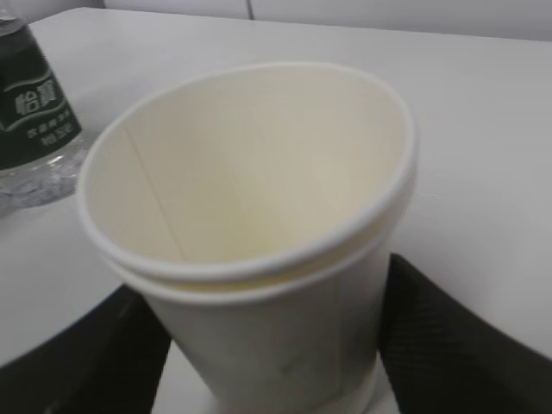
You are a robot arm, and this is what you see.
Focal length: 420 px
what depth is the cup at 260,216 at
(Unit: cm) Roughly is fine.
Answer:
14
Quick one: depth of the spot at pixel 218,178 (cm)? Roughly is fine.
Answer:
13
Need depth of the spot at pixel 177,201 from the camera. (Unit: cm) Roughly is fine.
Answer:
12
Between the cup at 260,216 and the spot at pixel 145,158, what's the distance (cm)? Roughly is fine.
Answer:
5
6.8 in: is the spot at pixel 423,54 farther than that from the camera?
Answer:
Yes
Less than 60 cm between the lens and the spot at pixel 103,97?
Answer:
Yes
